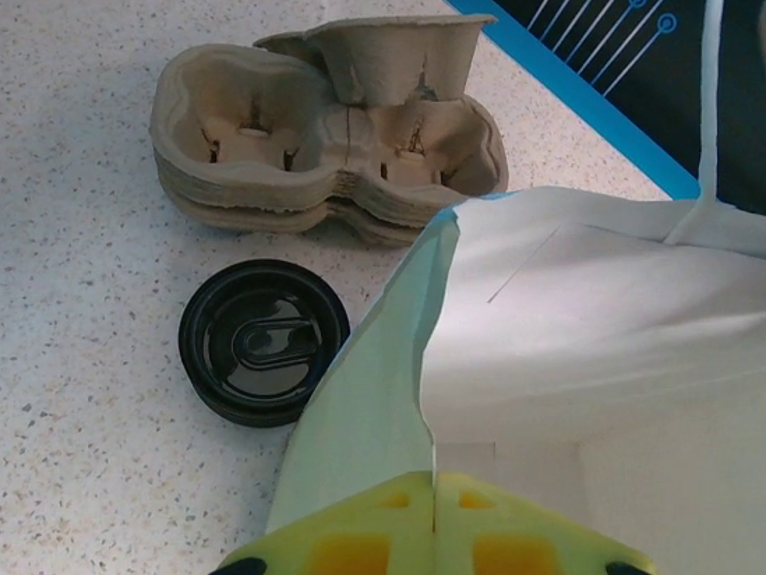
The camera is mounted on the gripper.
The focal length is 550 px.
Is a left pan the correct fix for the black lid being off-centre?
yes
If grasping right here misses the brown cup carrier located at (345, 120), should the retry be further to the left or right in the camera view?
left
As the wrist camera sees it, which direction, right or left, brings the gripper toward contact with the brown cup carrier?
left
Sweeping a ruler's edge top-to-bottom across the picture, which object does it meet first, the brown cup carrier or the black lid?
the brown cup carrier
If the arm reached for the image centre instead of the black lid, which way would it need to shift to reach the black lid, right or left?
left
